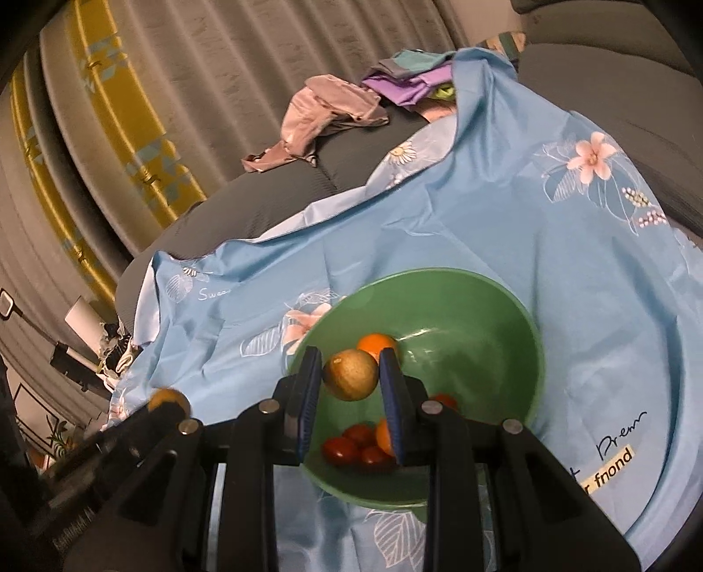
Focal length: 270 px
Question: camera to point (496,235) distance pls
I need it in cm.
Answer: 36.1 centimetres

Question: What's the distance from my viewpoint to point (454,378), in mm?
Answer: 231 millimetres

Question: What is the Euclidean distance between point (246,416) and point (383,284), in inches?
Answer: 8.1 inches

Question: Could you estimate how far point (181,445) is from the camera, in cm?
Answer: 5.5 centimetres

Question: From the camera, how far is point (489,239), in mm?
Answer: 362 millimetres

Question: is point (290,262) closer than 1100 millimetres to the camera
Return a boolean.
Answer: true

